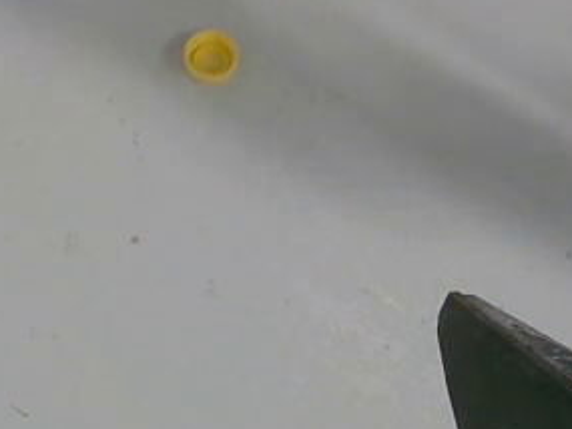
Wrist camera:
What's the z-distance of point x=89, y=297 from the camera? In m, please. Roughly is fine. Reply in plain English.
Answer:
The z-distance from the camera to point x=89, y=297 is 0.40 m.
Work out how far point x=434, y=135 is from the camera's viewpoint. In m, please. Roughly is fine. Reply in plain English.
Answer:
Point x=434, y=135 is at a depth of 0.46 m.
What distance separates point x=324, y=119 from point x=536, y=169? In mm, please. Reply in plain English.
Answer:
The estimated distance from point x=536, y=169 to point x=324, y=119 is 124 mm.
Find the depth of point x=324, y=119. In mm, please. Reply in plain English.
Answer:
Point x=324, y=119 appears at a camera distance of 453 mm.
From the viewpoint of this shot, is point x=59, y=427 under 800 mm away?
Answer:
yes
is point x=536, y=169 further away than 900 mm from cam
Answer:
no
